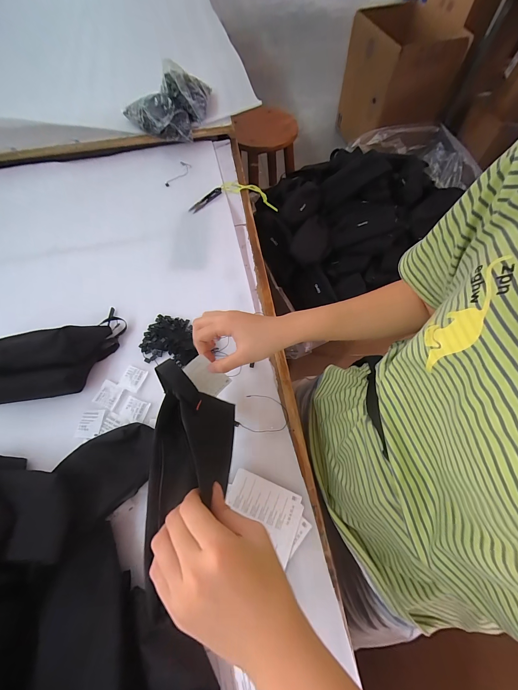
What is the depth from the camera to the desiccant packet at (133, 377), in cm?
44.0
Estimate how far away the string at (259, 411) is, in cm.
40.7
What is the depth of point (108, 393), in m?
0.427
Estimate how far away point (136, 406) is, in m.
0.415
